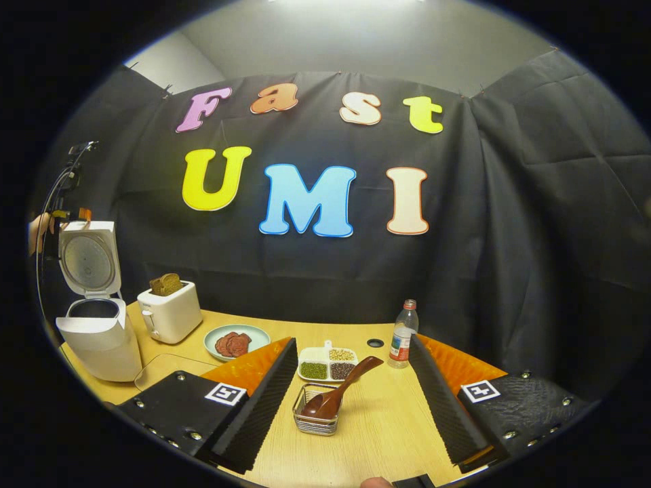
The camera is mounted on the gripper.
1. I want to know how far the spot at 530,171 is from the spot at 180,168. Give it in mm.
1423 millimetres
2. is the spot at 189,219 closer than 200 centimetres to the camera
yes
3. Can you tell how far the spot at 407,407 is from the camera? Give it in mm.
297 millimetres
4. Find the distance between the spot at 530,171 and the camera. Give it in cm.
45 centimetres
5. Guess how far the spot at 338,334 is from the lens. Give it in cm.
66 centimetres
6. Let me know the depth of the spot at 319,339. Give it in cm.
63 centimetres
